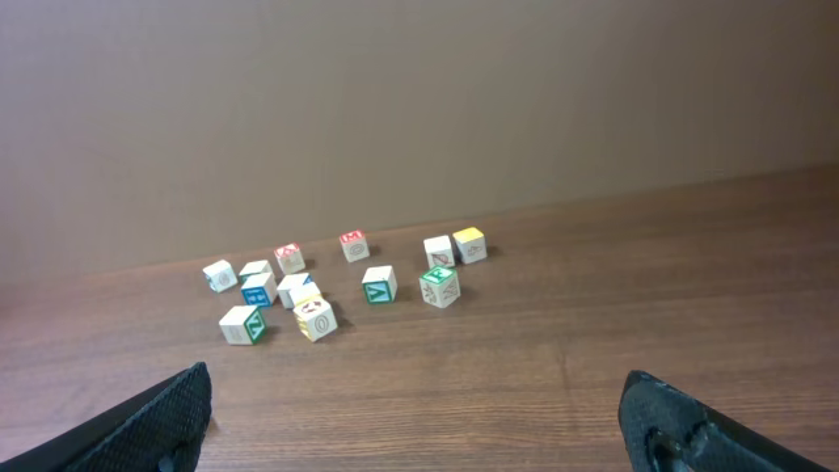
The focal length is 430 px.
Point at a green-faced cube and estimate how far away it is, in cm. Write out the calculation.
Pixel: (439, 285)
Endpoints: (436, 266), (443, 309)
Size in pixels = sqrt((443 - 436)^2 + (309 - 266)^2) = 44 px
Real size: about 4.4 cm
Distance from the camera = focal length * real size / size in pixels = 430 * 4.4 / 44 = 43.0 cm
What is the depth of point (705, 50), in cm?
50.4
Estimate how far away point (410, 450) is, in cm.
29.4
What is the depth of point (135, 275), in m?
0.679
